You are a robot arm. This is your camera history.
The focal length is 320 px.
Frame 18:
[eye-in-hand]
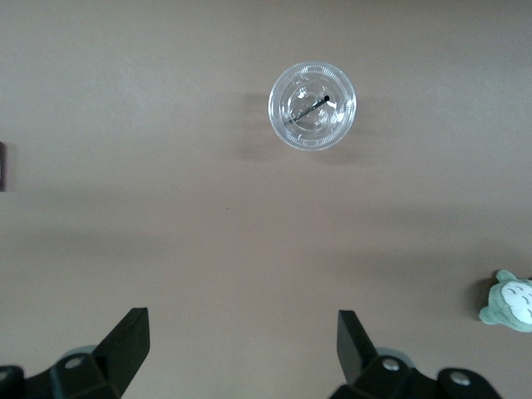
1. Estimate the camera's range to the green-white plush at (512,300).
48 cm
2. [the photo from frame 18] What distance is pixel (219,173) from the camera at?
53 cm
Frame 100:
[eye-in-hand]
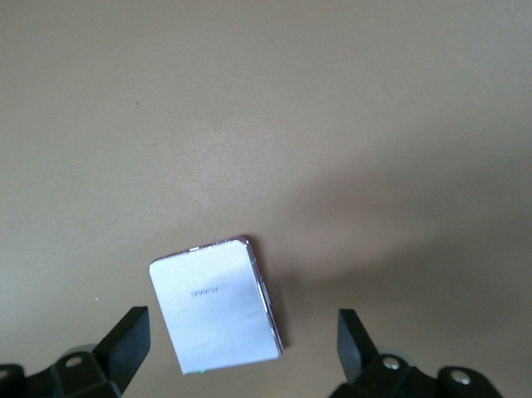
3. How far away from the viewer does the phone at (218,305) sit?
22 cm
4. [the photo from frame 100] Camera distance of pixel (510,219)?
20 cm
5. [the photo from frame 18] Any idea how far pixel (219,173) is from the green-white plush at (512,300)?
49 cm
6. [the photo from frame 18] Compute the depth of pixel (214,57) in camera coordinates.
49 cm
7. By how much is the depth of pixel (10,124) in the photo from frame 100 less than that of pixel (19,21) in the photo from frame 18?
25 cm
